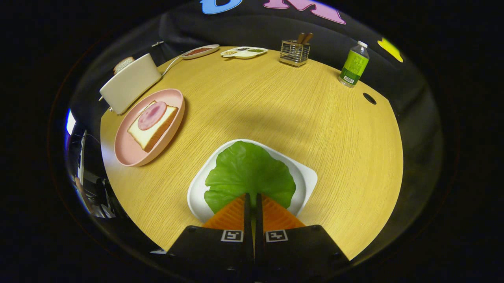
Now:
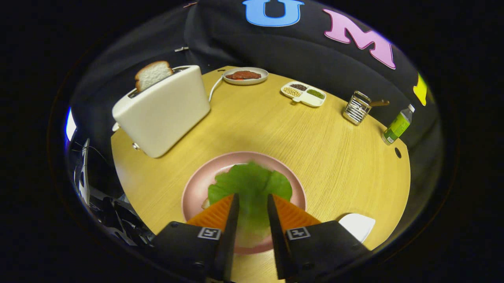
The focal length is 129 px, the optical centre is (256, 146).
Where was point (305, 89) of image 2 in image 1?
[247, 49]
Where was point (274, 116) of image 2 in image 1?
[202, 72]
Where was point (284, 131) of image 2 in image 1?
[204, 79]
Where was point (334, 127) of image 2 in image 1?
[259, 69]
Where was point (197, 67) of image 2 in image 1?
[148, 55]
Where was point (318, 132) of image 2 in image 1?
[237, 74]
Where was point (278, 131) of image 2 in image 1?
[199, 80]
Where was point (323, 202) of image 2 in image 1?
[211, 125]
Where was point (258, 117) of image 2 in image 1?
[190, 76]
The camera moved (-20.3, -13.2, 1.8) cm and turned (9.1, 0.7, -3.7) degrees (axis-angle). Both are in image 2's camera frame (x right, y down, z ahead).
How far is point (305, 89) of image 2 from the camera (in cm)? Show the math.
Same point in image 1: (247, 49)
Lens distortion: too large to triangulate
Depth ~ 42.7 cm
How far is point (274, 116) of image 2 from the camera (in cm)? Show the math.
Same point in image 1: (202, 72)
Lens distortion: too large to triangulate
Depth ~ 33.4 cm
